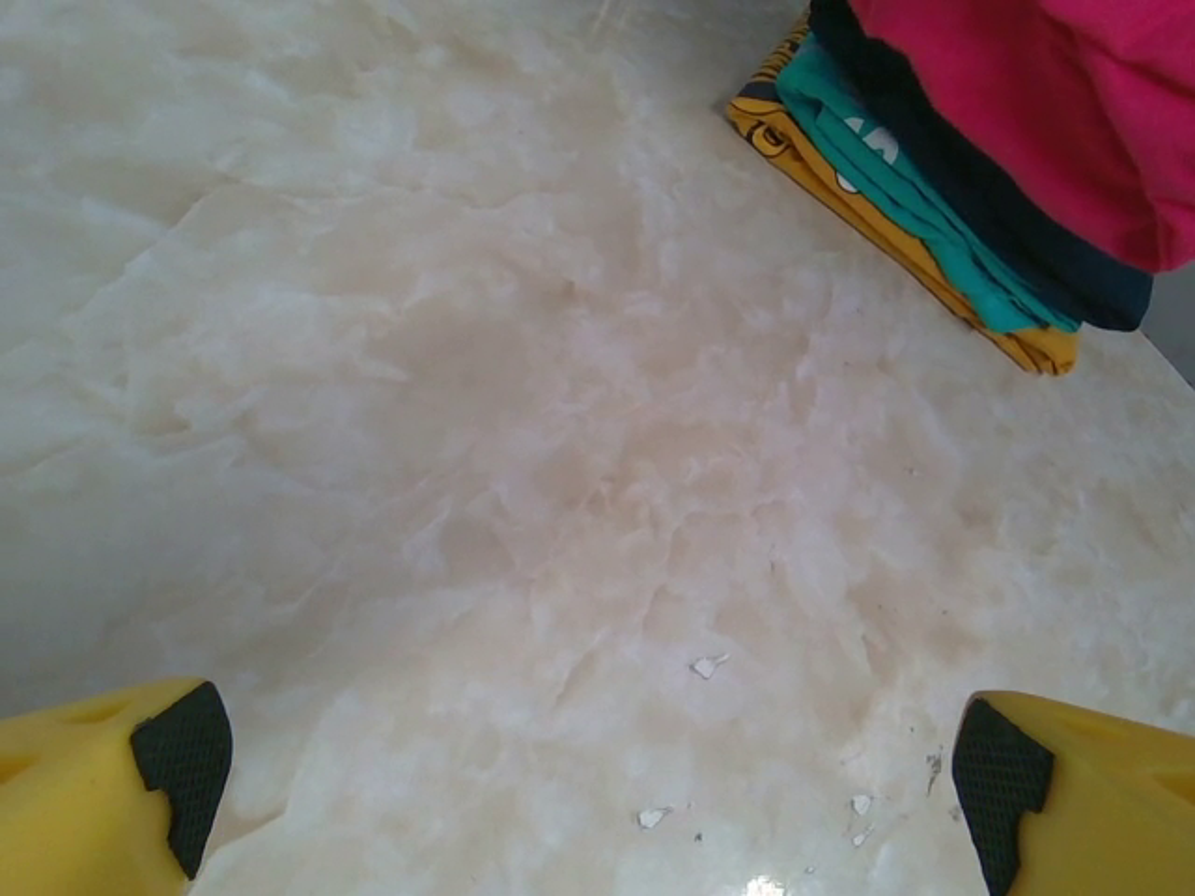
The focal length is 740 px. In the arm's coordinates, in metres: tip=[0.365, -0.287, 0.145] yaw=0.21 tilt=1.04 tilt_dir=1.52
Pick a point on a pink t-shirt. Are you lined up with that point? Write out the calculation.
Pink t-shirt: at (1072, 92)
Spot straight below the gripper: (393, 802)
Gap right in the image ≈ 0.187 m
Gap up in the image ≈ 0.234 m
Image right, in the arm's axes = (cos(yaw), sin(yaw)) = (cos(0.21), sin(0.21)) = (0.978, 0.208)
Image up, in the arm's axes = (-sin(yaw), cos(yaw)) = (-0.208, 0.978)
Move = gap right × image right + gap up × image up = 0.187 × (0.978, 0.208) + 0.234 × (-0.208, 0.978) = (0.134, 0.268) m
New position = tip + move = (0.365, -0.287) + (0.134, 0.268) = (0.499, -0.019) m
Distance to move = √(0.134² + 0.268²) = 0.300 m
Lined up (within 0.02 m)? 0.300 ≥ 0.02, so no
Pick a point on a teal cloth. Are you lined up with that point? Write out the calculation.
Teal cloth: at (818, 98)
Spot straight below the gripper: (393, 802)
Gap right in the image ≈ 0.153 m
Gap up in the image ≈ 0.319 m
Image right, in the arm's axes = (cos(yaw), sin(yaw)) = (cos(0.21), sin(0.21)) = (0.978, 0.208)
Image up, in the arm's axes = (-sin(yaw), cos(yaw)) = (-0.208, 0.978)
Move = gap right × image right + gap up × image up = 0.153 × (0.978, 0.208) + 0.319 × (-0.208, 0.978) = (0.083, 0.344) m
New position = tip + move = (0.365, -0.287) + (0.083, 0.344) = (0.448, 0.057) m
Distance to move = √(0.083² + 0.344²) = 0.354 m
Lined up (within 0.02 m)? 0.354 ≥ 0.02, so no
